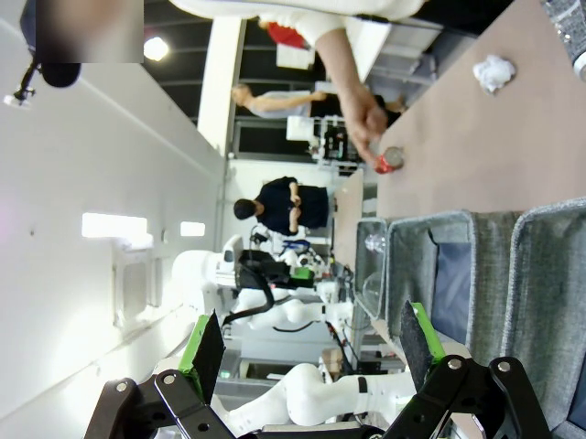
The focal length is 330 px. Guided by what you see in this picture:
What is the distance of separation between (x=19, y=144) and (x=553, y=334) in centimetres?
213.7

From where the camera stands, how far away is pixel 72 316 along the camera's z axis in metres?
1.896

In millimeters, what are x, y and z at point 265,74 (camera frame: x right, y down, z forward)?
(-518, -3056, 6188)

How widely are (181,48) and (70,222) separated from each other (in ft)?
16.279

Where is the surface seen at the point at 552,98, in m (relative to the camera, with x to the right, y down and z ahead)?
(0.281, -0.140, 0.261)

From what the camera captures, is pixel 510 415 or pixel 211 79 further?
pixel 211 79

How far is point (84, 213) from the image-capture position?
2075 millimetres

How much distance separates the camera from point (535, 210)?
203 millimetres

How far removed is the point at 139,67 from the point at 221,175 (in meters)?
3.583

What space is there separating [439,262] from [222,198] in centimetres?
593.8

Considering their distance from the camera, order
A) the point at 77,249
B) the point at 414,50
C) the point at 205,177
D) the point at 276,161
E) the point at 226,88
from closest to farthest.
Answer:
1. the point at 77,249
2. the point at 414,50
3. the point at 205,177
4. the point at 226,88
5. the point at 276,161

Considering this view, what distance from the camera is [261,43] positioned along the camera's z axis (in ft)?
19.687

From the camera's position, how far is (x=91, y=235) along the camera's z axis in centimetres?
216.7

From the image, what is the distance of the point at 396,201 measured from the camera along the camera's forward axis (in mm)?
848

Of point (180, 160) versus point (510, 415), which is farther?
point (180, 160)

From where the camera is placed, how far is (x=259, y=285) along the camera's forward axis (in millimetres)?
723

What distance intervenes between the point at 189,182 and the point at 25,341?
329.3 centimetres

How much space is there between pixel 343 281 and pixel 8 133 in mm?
2268

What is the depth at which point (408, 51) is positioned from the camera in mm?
2576

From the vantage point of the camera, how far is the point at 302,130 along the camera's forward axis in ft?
17.710

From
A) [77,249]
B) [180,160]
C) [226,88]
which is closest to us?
[77,249]

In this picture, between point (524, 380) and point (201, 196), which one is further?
point (201, 196)

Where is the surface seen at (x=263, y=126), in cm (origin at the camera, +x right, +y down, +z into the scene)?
(-54.6, -198.5, 634.8)
